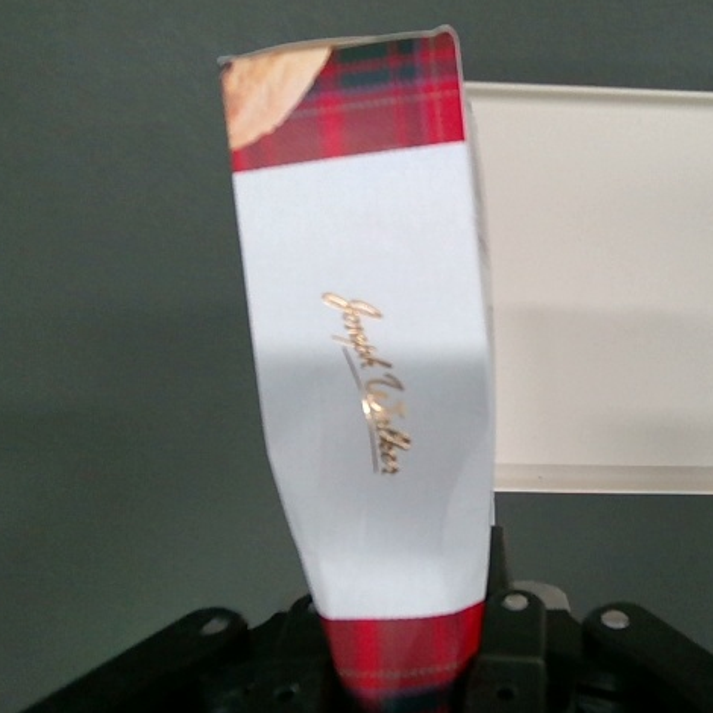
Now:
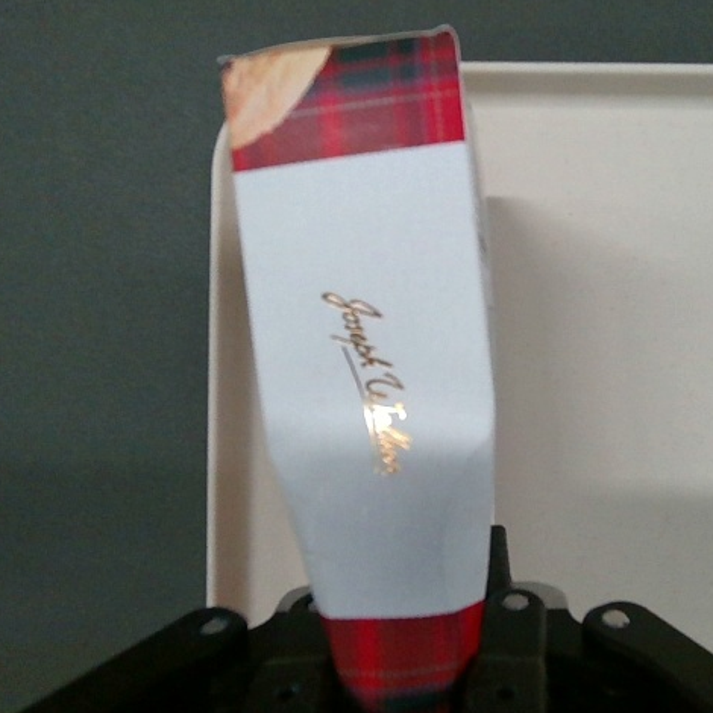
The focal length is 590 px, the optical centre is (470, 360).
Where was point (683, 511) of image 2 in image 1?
[585, 318]
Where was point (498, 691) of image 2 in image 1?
on the gripper
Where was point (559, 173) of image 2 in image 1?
[527, 145]
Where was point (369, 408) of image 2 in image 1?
moved
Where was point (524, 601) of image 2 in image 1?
on the gripper
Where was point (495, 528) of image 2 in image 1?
on the gripper
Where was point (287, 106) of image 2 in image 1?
moved
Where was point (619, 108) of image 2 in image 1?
[559, 111]
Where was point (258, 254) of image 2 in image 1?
moved
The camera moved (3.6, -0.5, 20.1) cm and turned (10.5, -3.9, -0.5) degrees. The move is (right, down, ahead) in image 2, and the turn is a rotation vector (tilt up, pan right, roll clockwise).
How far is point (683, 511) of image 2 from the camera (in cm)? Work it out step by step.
Match in image 1: (585, 318)
Lens distortion: small
Corrected for the turn = (585, 318) rotated by (-10.5, 3.9, 0.5) degrees = (628, 428)
Disparity in y = 428 - 511 = -83 px
Pixels from centre = 428 - 360 = 68 px
Depth = (focal length * move down - pixels from centre * move ahead) / disparity = (590 * (-0.5) - 68 * 20.1) / (-83) = (-295 - 1366.8) / (-83) = -1661.8 / (-83) = 20.0 cm
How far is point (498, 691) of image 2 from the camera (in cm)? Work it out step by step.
Match in image 1: it moves with the camera, so can't triangulate
Depth: about 8.4 cm
